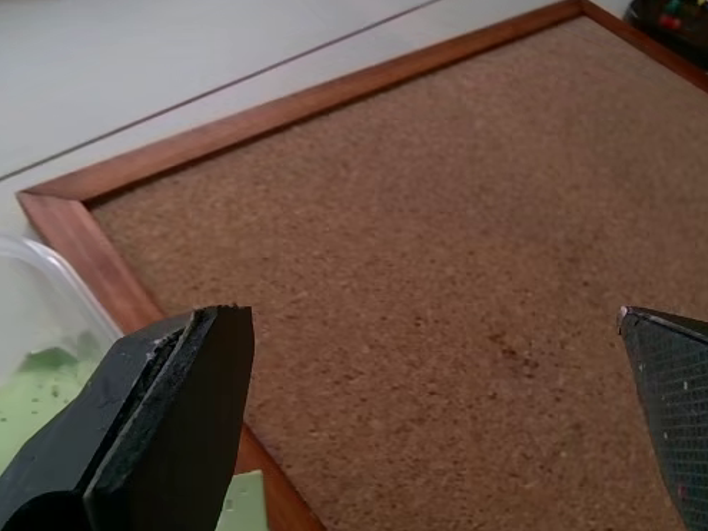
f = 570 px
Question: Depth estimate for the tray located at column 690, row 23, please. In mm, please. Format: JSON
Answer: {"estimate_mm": 406}

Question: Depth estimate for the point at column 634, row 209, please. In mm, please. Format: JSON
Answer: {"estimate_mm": 284}

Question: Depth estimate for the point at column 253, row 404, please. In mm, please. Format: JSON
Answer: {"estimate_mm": 190}

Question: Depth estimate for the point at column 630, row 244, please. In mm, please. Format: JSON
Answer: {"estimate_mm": 267}

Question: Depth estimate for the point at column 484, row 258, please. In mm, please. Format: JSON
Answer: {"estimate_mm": 247}

